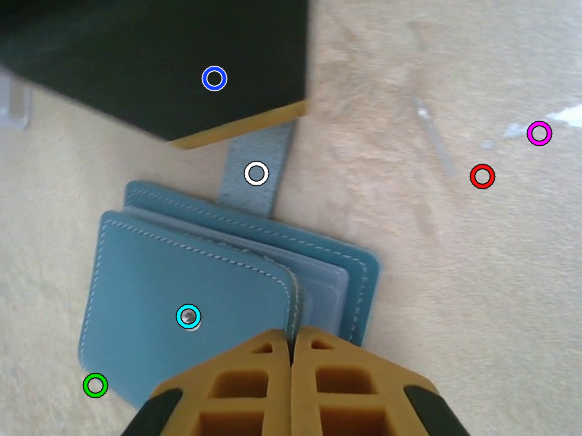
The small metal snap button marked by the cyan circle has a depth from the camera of 11 cm.
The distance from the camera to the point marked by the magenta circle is 9 cm.
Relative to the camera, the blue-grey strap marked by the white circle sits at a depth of 12 cm.
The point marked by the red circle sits 9 cm from the camera.
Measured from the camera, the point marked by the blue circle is 7 cm away.
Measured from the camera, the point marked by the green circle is 16 cm away.
